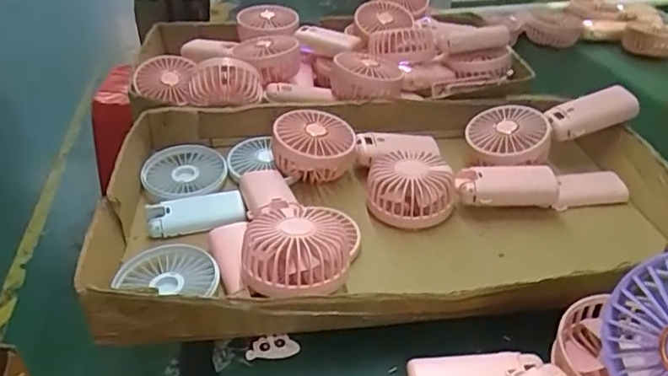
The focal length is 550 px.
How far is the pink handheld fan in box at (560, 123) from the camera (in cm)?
61.4
